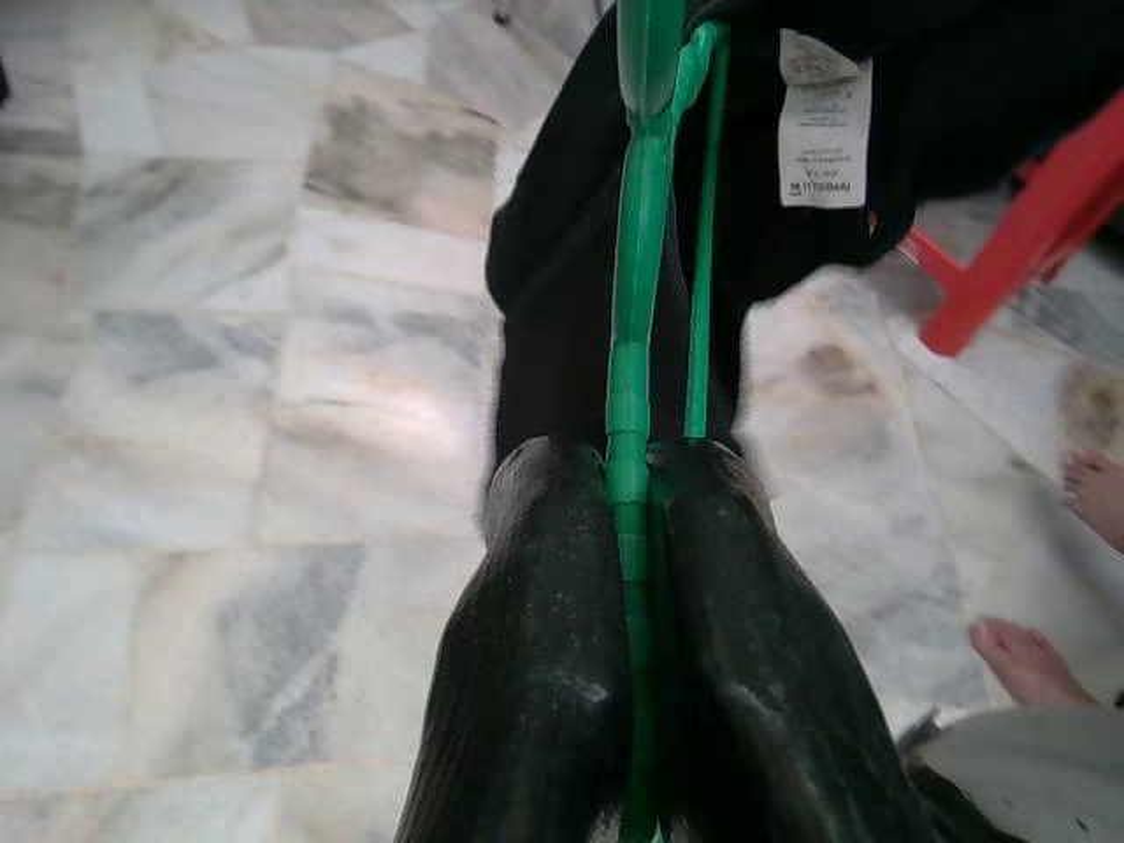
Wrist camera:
From the camera's viewpoint, the farther of the small white label at 826,118 and the red stool at 1075,188 is the red stool.
The width across the small white label at 826,118 works out to 25 mm.
From one end to the other, the small white label at 826,118 is roughly 46 mm.
